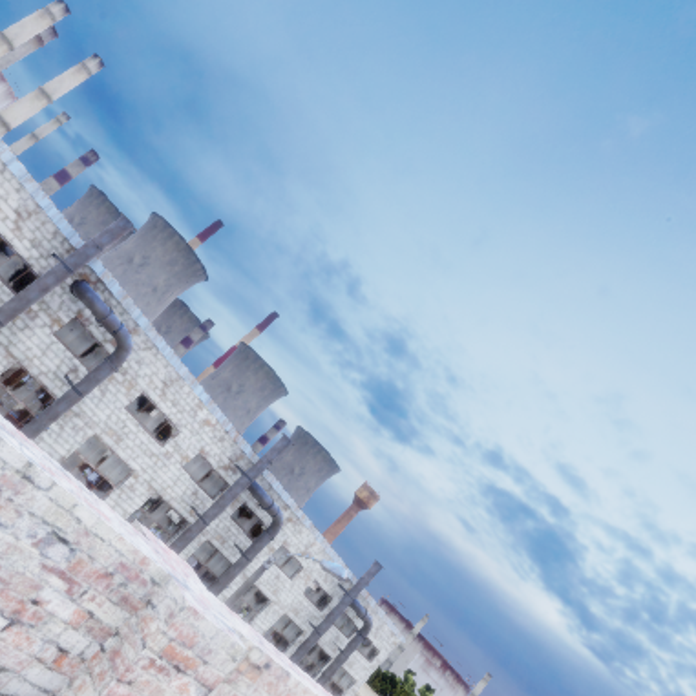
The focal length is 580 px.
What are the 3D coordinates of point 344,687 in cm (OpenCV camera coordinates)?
(-59, 2412, 4327)

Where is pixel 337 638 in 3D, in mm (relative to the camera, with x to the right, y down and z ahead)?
(-1017, 18920, 39522)

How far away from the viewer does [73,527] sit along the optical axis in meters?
2.45

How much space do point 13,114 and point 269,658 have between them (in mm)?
81597

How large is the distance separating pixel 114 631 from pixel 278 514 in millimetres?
28269

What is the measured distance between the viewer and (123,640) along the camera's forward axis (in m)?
2.74

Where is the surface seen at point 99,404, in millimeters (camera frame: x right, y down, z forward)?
(-10158, 2238, 23058)

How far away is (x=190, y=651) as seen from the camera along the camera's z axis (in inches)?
113

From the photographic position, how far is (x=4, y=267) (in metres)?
35.1

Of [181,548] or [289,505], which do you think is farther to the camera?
[289,505]

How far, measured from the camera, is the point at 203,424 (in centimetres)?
2669

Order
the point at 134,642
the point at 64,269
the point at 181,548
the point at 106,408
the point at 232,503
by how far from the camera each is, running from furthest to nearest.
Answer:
the point at 232,503
the point at 181,548
the point at 106,408
the point at 64,269
the point at 134,642

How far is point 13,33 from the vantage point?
211 feet

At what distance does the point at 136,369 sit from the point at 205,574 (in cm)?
3688

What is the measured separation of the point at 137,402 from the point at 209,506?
18.9 metres

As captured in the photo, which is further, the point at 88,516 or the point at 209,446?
the point at 209,446

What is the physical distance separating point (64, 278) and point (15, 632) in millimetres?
19194

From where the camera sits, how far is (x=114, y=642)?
2754 mm

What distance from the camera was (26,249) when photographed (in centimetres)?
1929

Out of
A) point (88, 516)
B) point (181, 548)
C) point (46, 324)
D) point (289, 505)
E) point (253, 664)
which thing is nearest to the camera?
point (88, 516)

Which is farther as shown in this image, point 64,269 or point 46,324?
point 46,324

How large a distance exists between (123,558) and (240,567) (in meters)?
29.2

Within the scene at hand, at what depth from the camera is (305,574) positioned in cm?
3518
